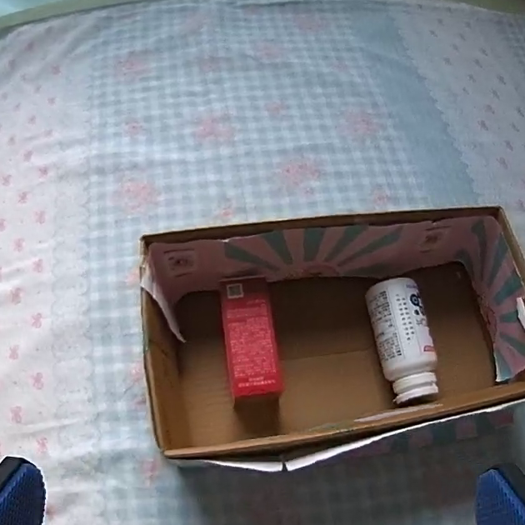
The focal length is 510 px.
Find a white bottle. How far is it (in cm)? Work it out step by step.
Pixel: (407, 355)
Edge pixels: (377, 346), (430, 333)
Apparent size = √((430 - 377)² + (346 - 333)²) = 55 px
Actual size ≈ 4.8 cm
Depth = focal length × actual size / apparent size = 510 × 4.8 / 55 = 44.5 cm
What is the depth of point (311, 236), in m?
0.42
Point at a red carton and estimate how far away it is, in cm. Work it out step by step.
Pixel: (245, 299)
Edge pixels: (240, 280), (258, 399)
Apparent size = √((258 - 240)² + (399 - 280)²) = 120 px
Actual size ≈ 10.3 cm
Depth = focal length × actual size / apparent size = 510 × 10.3 / 120 = 43.8 cm
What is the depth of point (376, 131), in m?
0.56
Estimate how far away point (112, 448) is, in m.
0.43
